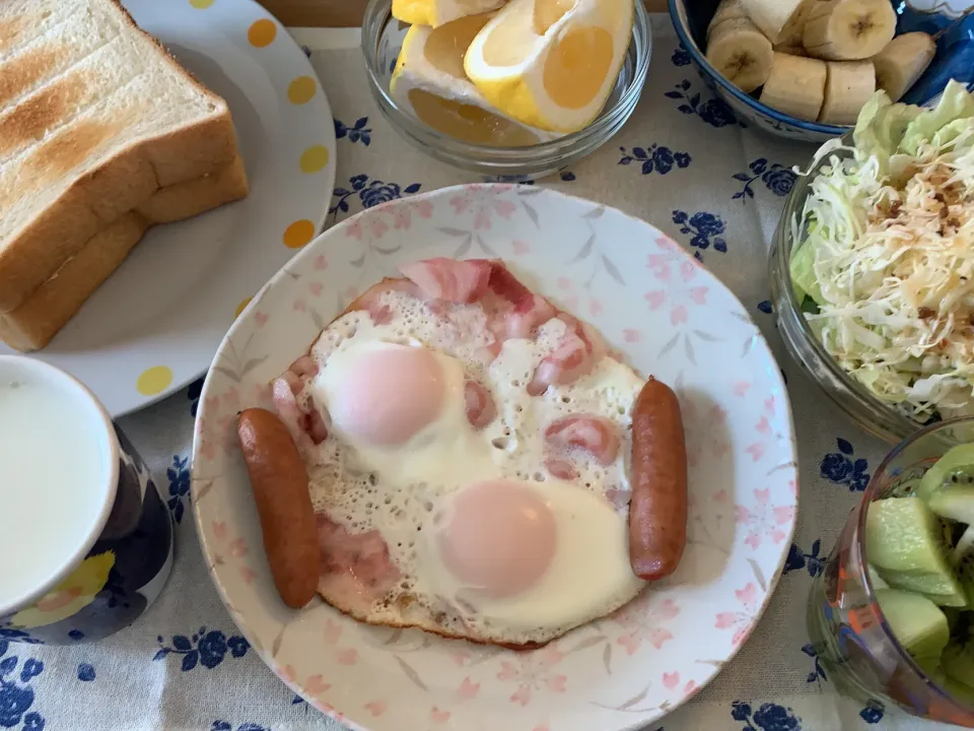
Question: What's the camera's distance to the bacon and egg at <466, 457>?
Options: 0.176 m | 0.268 m | 0.410 m | 0.625 m
Answer: 0.410 m

Question: Find the true width of the sausage at <281, 504>.
Answer: 0.020 m

Question: What is the longest dimension of the sausage at <281, 504>?
Options: 0.289 m | 0.577 m | 0.145 m | 0.073 m
Answer: 0.073 m

Question: Tell me how wide the bacon and egg at <466, 457> is.
Options: 0.191 m | 0.136 m
Answer: 0.136 m

Question: How much is the width of the kiwi slice at <905, 538>?
Options: 0.026 m | 0.045 m
Answer: 0.026 m

Question: Tell me how far into the scene the sausage at <281, 504> sits, measured from the camera.
Options: 0.178 m | 0.083 m | 0.039 m | 0.379 m
Answer: 0.379 m

